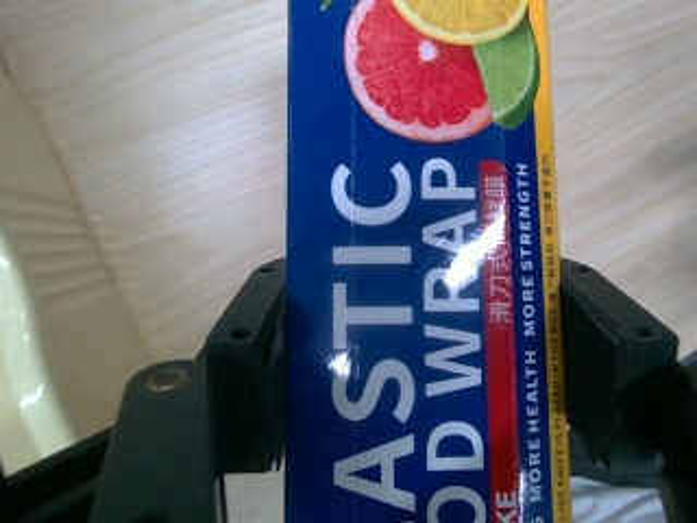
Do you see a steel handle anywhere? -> No
